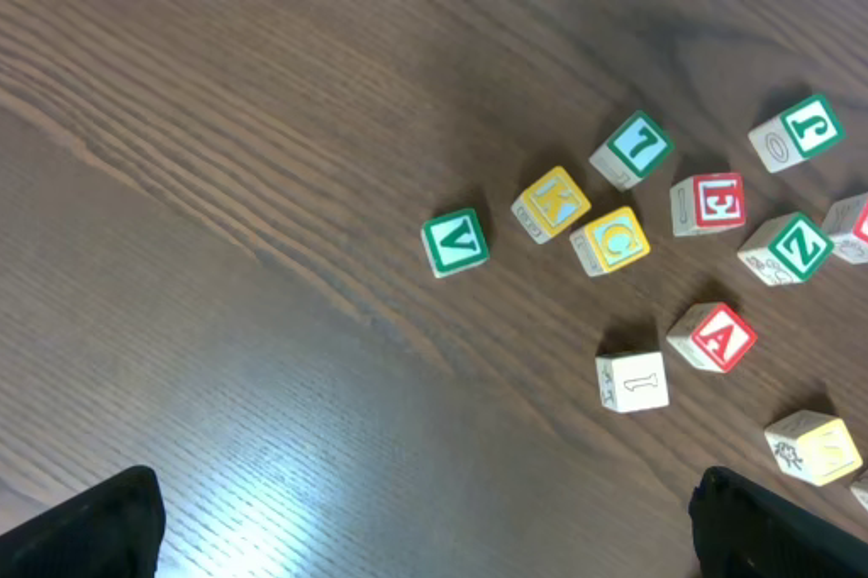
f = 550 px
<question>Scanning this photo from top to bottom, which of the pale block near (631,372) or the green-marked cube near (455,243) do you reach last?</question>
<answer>the pale block</answer>
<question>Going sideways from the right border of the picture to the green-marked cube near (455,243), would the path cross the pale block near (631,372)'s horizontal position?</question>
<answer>yes</answer>
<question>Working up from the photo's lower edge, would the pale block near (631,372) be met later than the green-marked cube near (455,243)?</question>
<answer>no</answer>
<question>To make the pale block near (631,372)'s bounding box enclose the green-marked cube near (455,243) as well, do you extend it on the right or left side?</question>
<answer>left</answer>
